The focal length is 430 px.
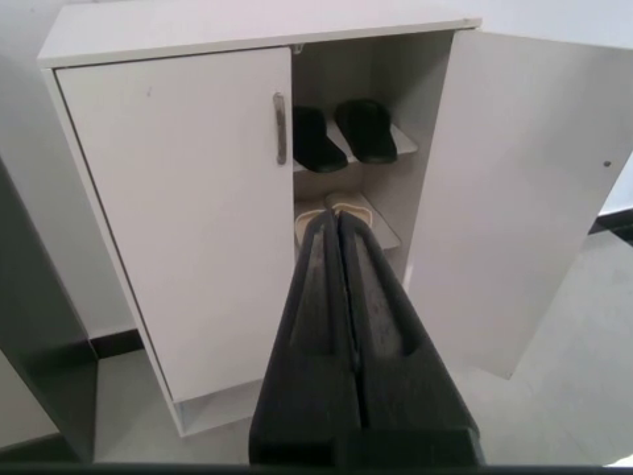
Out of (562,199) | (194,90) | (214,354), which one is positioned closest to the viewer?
(194,90)

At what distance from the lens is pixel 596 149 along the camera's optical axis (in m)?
0.557

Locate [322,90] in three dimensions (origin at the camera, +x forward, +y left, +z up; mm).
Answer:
(834, -8, 277)

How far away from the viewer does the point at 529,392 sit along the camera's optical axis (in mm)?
1026

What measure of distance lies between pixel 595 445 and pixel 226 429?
797 millimetres

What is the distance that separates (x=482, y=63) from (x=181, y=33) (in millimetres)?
367

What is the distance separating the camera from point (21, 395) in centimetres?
67.4

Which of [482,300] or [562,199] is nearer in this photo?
[562,199]

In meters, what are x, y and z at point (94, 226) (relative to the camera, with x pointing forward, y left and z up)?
(0.836, 0.433, 0.022)

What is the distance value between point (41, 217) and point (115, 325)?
1.084ft

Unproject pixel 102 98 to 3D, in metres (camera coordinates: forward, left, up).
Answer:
(0.449, 0.224, 0.144)

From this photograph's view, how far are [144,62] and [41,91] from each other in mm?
347

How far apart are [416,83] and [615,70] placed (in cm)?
26.4

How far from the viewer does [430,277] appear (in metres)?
0.800

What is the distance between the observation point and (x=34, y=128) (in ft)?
2.309

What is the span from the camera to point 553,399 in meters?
1.022

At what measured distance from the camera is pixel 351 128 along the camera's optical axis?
0.756m

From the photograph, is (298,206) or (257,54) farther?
(298,206)

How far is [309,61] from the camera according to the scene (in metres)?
0.791

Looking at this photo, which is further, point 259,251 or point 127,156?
point 259,251

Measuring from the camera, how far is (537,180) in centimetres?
61.3

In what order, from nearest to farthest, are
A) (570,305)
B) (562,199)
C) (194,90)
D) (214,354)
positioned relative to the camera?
(194,90) < (562,199) < (214,354) < (570,305)

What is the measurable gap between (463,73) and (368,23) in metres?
0.147
